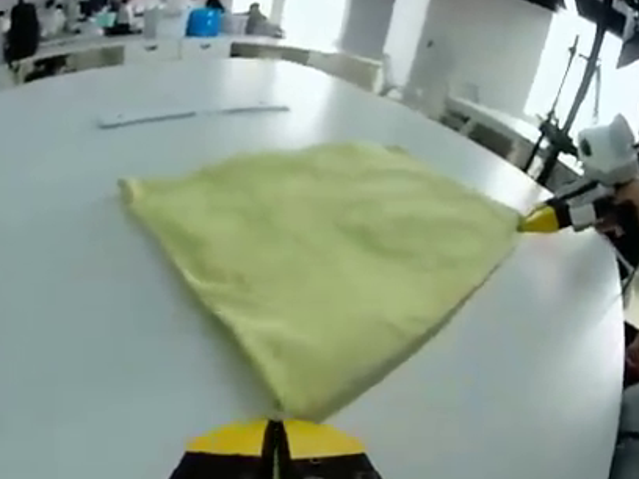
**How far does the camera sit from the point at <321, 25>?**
Approximately 447.5 cm.

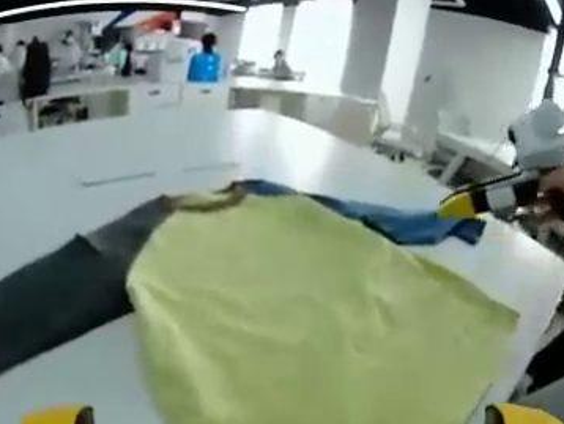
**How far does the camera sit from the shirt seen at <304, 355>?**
Approximately 23.8 cm.

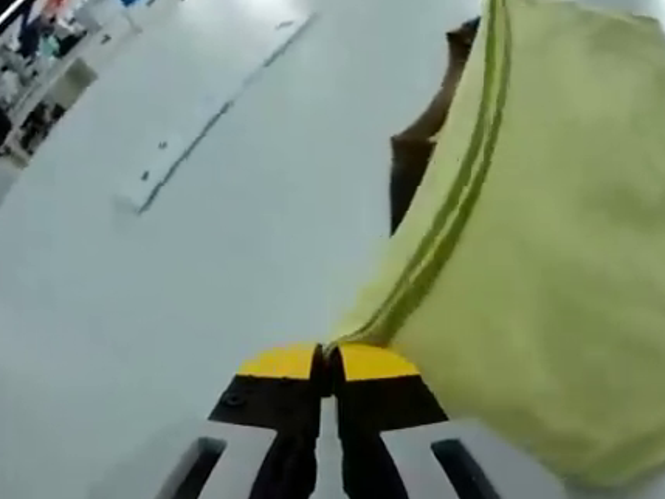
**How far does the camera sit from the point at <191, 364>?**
Approximately 16.1 cm.

